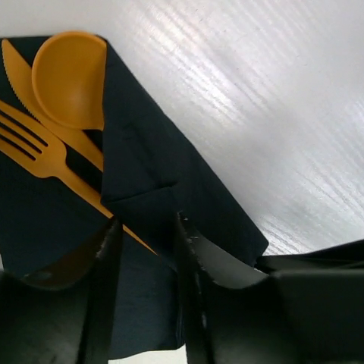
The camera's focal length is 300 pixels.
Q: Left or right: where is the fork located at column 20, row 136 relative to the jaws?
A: left
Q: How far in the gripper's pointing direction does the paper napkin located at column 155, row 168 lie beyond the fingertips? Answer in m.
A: around 0.02 meters
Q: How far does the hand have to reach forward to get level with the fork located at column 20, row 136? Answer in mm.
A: around 25 millimeters
